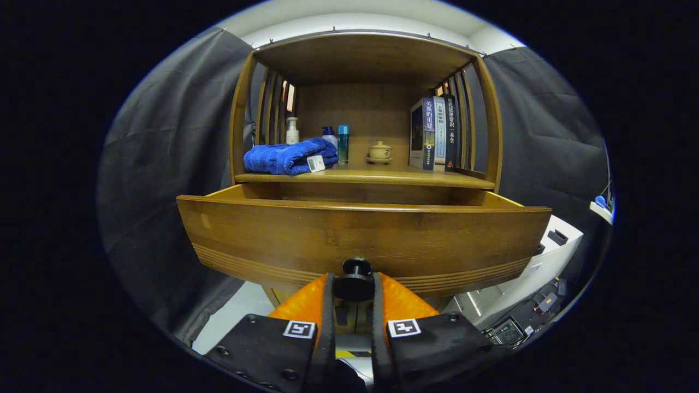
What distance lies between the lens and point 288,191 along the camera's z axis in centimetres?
44.8

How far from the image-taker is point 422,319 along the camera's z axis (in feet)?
0.21

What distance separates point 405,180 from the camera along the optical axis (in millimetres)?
309

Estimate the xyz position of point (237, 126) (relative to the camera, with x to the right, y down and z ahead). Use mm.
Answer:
(-257, -195, 295)

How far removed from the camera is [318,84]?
55.9cm

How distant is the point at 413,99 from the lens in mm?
561

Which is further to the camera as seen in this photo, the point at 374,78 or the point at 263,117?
the point at 374,78

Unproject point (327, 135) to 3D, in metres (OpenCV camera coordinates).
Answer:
(-0.090, -0.269, 0.567)

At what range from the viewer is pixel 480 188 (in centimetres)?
31.1

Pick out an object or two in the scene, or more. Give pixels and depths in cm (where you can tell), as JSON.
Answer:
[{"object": "drawer", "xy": [360, 237]}, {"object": "cup", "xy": [379, 152], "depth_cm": 56.5}, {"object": "towel", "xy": [286, 157], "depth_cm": 29.2}, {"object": "knob", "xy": [355, 279]}]

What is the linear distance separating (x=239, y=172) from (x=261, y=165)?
71 mm

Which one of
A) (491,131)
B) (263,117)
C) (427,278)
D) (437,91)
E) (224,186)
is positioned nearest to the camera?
(427,278)

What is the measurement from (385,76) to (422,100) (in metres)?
0.21

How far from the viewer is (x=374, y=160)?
58.1cm

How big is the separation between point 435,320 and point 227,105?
134.4 cm

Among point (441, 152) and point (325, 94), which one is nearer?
point (441, 152)

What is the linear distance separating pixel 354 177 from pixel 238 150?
0.27 metres

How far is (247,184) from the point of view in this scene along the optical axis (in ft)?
1.12
